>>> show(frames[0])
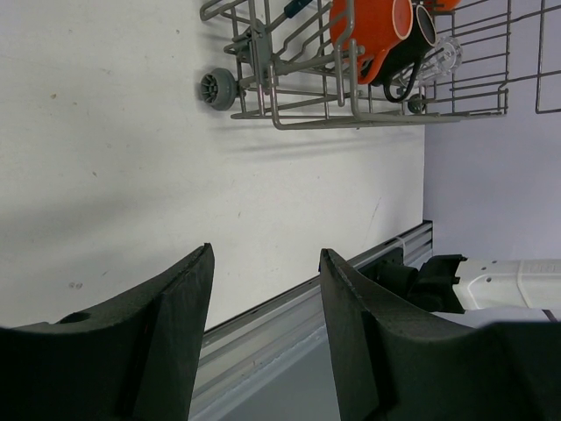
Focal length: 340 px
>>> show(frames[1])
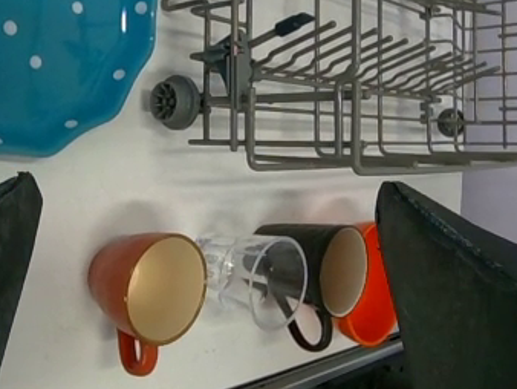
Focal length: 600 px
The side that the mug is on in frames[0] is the right.
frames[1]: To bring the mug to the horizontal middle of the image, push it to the right.
